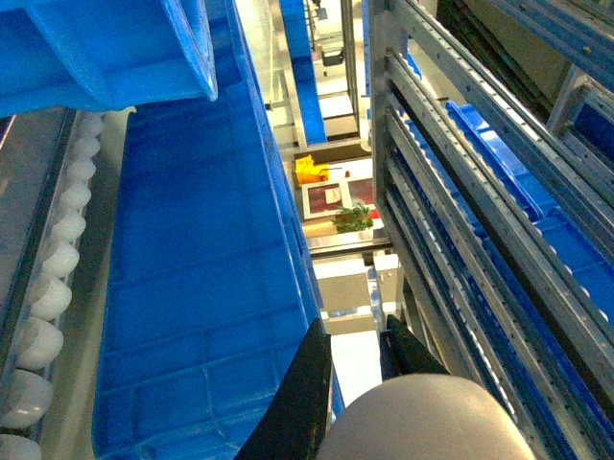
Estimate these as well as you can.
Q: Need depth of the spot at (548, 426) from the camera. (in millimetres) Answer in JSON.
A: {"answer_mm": 682}
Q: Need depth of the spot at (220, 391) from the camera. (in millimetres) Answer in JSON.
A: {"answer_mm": 273}
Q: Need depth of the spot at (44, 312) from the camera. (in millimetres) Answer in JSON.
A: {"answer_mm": 282}
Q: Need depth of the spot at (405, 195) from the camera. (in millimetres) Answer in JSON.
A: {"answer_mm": 1115}
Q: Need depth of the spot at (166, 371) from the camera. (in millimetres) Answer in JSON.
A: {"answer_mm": 287}
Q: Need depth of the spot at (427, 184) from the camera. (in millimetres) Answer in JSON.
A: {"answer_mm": 926}
